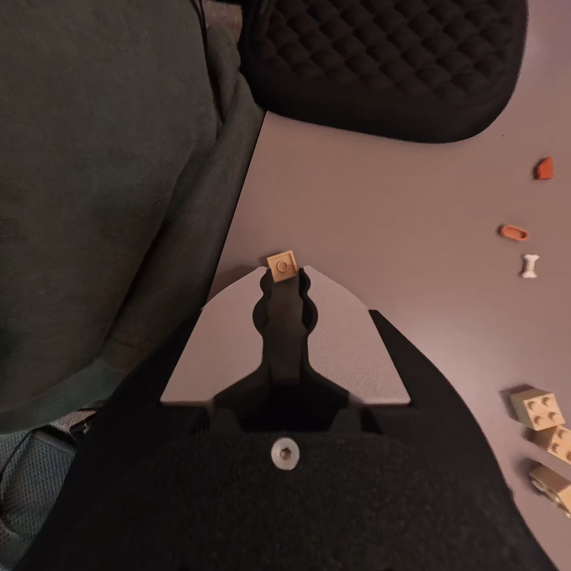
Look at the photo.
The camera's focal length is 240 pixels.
Between point column 15, row 528 and point column 312, row 81, what's closest to the camera?
[A] point column 15, row 528 [B] point column 312, row 81
Answer: B
Between point column 532, row 297 and point column 48, row 56, what's closest to the camera?
[A] point column 48, row 56 [B] point column 532, row 297
Answer: A
Between point column 492, row 446 and point column 368, row 542, what's closest to the camera?
[A] point column 368, row 542 [B] point column 492, row 446
Answer: A
What's the z-distance of point column 438, row 322 from the camera?
[A] 14.8 cm [B] 5.5 cm [C] 9.0 cm
Answer: A
In the actual world, point column 368, row 542 is how far from point column 15, row 528?
[A] 15.2 cm [B] 30.1 cm [C] 7.7 cm [D] 3.9 cm
Answer: B
